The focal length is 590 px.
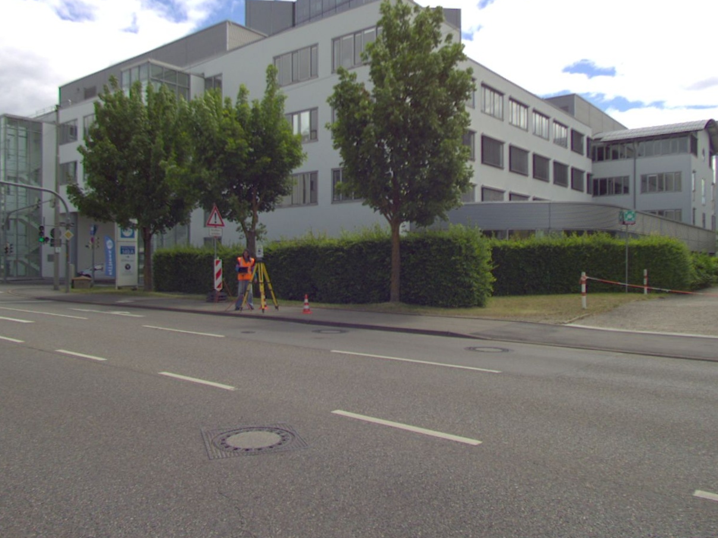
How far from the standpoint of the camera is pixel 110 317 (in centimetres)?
1640

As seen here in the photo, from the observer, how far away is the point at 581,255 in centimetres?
2372

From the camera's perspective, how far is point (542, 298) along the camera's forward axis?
2164 centimetres

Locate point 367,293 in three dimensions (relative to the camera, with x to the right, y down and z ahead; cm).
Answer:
(28, 77, 1950)

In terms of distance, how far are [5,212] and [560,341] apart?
53.3 metres

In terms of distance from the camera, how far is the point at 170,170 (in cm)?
2308

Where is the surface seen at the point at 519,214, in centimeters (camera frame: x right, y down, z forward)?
(785, -262, 2922)

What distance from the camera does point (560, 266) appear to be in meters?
23.8

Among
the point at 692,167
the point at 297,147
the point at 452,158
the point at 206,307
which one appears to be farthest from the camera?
the point at 692,167

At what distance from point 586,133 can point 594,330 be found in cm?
5411

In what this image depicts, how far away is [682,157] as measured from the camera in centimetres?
5988

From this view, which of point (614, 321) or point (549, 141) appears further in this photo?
point (549, 141)

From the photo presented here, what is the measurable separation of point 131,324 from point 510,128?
3850 centimetres

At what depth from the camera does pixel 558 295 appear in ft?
75.2

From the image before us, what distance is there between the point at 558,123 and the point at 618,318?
145 ft

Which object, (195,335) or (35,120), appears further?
(35,120)

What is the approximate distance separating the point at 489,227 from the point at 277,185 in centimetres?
1170

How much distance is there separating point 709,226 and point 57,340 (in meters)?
72.8

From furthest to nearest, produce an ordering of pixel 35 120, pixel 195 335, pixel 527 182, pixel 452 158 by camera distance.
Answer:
1. pixel 35 120
2. pixel 527 182
3. pixel 452 158
4. pixel 195 335

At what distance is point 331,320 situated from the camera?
14.7 meters

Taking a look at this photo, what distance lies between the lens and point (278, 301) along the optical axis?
19791 mm

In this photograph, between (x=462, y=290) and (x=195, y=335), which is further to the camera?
(x=462, y=290)

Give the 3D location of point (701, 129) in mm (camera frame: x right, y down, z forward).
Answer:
(32948, -13061, 57851)
